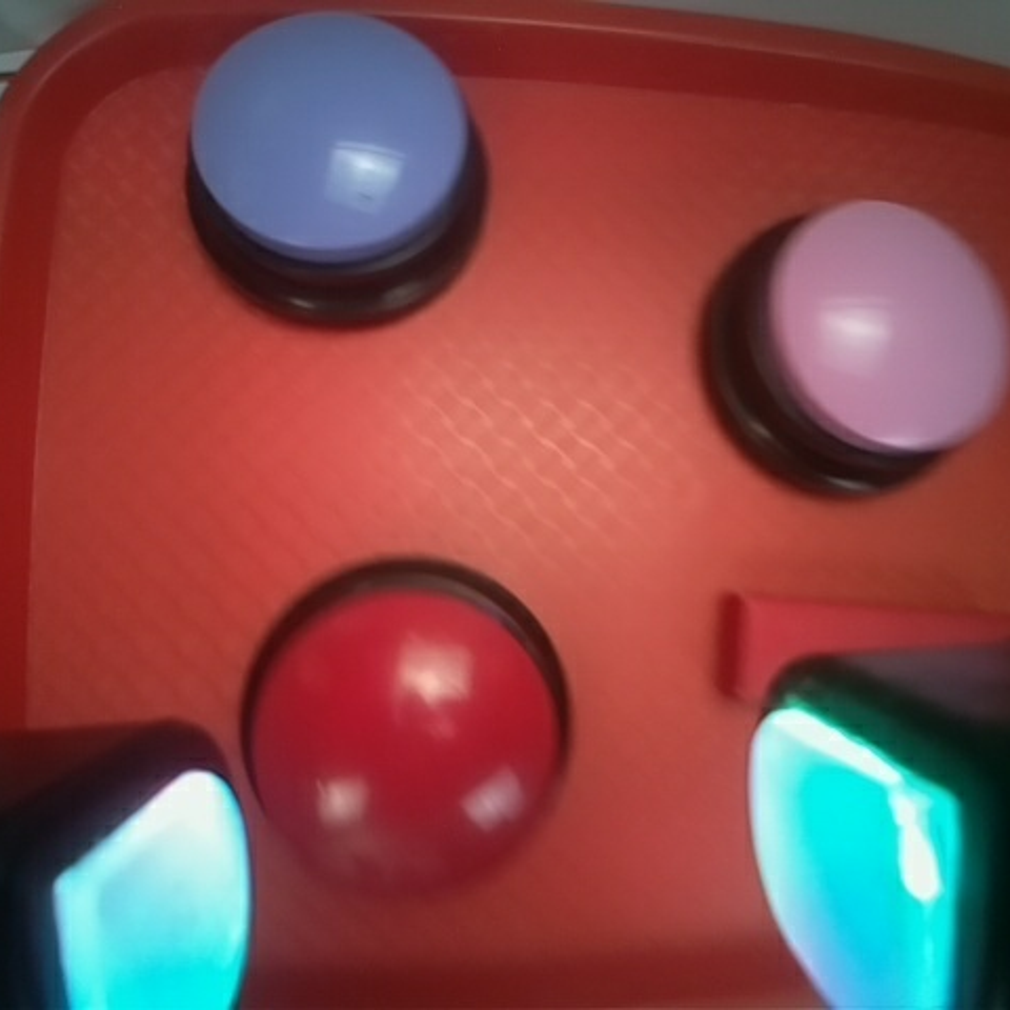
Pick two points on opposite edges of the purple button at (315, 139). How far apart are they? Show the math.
Real size ≈ 7.3 cm
Edges: (192, 139), (468, 139)
Size in the image = 468 − 192 = 276 px
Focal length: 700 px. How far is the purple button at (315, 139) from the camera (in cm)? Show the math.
Depth = focal length × real size / size in the image = 700 × 7.3 / 276 = 18.5 cm
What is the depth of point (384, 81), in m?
0.183
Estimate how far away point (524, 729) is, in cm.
16.5
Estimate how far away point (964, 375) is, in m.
0.178
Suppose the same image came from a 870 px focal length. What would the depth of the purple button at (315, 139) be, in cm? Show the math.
Depth = focal length × real size / size in the image = 870 × 7.3 / 276 = 23.0 cm
